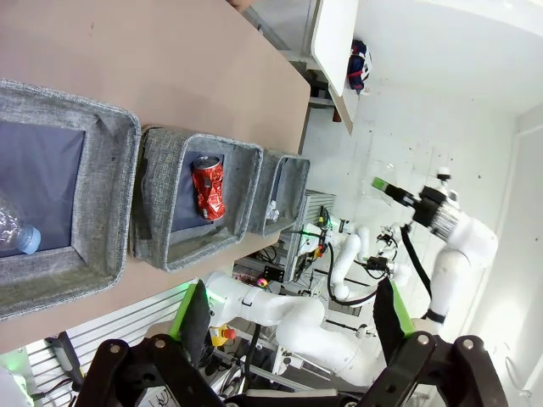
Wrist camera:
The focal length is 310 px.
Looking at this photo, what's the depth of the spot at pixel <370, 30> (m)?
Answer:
2.199 m.
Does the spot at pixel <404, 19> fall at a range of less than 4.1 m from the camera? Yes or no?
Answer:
Yes.
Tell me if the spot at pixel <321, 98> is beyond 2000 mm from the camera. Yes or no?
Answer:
Yes.
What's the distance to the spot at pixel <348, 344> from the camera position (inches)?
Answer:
33.4 in.
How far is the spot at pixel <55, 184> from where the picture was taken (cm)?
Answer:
31.2 cm.
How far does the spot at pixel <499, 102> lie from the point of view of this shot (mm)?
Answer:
2620 mm.
